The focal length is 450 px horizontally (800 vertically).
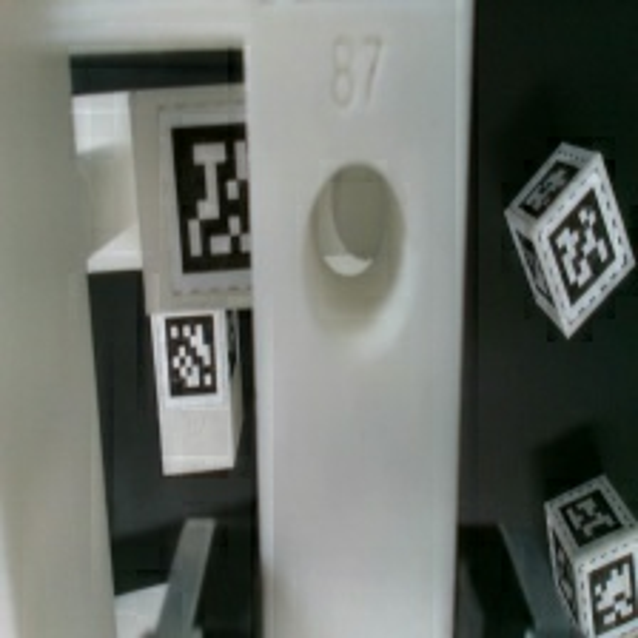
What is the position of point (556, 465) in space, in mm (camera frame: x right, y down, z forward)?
(117, 43, 226)

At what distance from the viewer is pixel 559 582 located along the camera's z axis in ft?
0.741

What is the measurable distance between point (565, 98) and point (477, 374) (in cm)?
8.0

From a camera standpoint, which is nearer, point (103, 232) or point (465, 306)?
point (103, 232)

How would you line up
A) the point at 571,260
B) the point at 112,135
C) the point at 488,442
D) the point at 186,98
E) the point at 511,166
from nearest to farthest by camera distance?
the point at 186,98, the point at 112,135, the point at 571,260, the point at 511,166, the point at 488,442

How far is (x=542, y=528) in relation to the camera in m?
0.232

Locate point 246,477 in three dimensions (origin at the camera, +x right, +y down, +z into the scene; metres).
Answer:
(-0.040, 0.047, 0.231)

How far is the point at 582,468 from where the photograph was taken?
0.743 ft

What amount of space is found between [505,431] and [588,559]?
1.81 inches

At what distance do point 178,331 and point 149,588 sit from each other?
10.0cm

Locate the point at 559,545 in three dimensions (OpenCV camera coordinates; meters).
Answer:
(0.114, 0.063, 0.218)

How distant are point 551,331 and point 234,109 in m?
0.173

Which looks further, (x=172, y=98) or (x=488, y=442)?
(x=488, y=442)

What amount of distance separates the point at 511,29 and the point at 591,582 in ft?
0.466

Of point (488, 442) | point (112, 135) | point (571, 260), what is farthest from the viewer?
point (488, 442)

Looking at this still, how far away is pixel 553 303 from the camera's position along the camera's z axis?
18.5 cm

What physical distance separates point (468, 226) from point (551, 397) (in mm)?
65

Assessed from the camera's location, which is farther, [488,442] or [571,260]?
[488,442]

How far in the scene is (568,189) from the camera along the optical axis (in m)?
0.178

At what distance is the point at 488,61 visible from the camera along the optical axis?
198 mm

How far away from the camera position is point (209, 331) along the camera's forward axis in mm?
191

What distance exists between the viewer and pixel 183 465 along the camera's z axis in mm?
200

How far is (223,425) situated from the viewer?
0.198m
